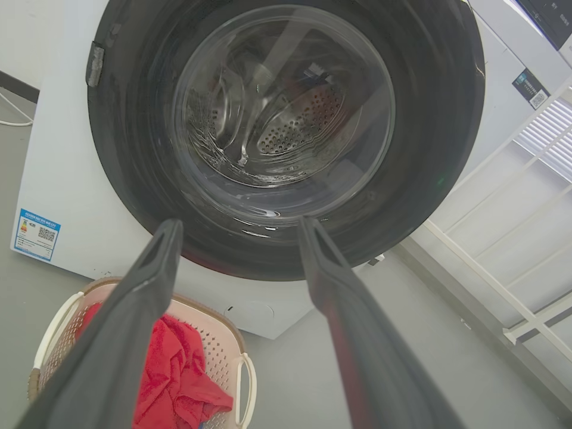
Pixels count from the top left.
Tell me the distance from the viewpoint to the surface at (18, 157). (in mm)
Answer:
675 mm
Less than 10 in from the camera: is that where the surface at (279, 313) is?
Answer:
no
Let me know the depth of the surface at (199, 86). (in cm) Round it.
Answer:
39 cm
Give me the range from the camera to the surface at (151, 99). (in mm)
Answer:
358 mm
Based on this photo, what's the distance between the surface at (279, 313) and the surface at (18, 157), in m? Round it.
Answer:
0.78 m
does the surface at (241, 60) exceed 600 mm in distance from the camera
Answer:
no
